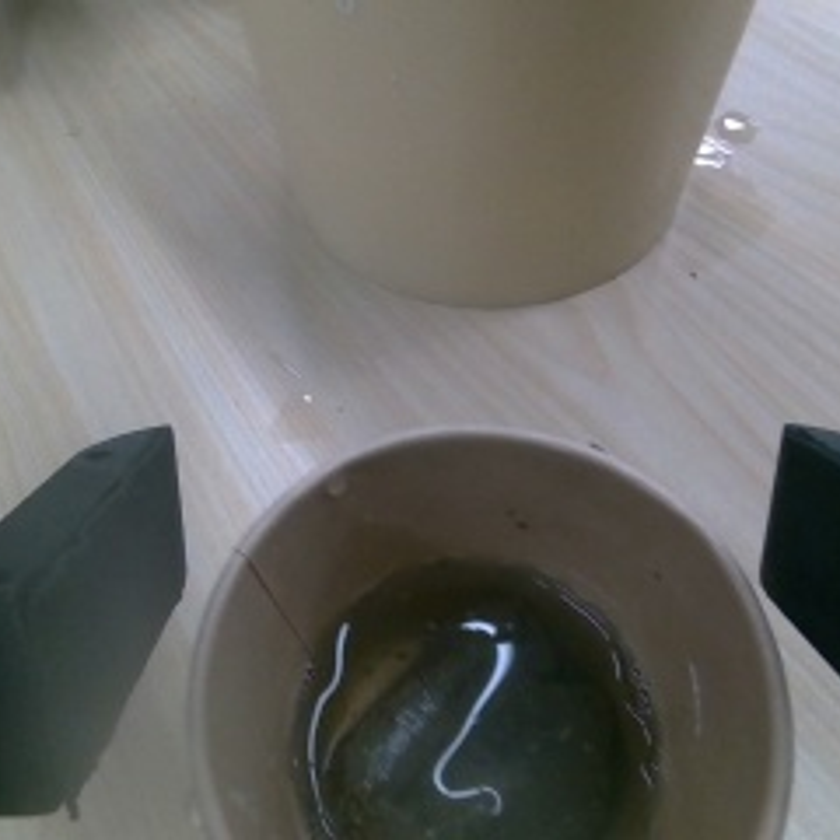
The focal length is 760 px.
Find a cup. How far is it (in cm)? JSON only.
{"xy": [491, 124], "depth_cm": 17.8}
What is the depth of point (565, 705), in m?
0.132
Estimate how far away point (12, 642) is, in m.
0.063
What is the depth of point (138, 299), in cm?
24.4
